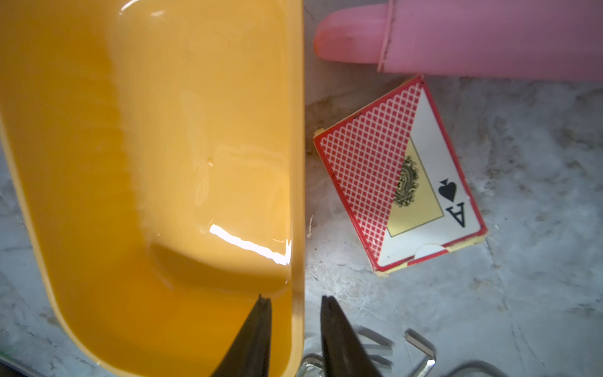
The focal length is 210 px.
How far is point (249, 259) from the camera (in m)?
0.17
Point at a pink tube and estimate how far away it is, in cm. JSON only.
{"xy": [489, 36], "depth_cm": 9.5}
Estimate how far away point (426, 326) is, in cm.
15.8
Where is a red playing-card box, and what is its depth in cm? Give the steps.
Location: (391, 176)
Endpoints: (367, 105), (431, 258)
Size in pixels = sqrt((431 - 367)**2 + (258 - 105)**2) = 166 px
Physical size ~ 9.3 cm
Distance from the camera = focal length * physical size / size in pixels = 210 * 9.3 / 166 = 11.8 cm
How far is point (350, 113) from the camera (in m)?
0.14
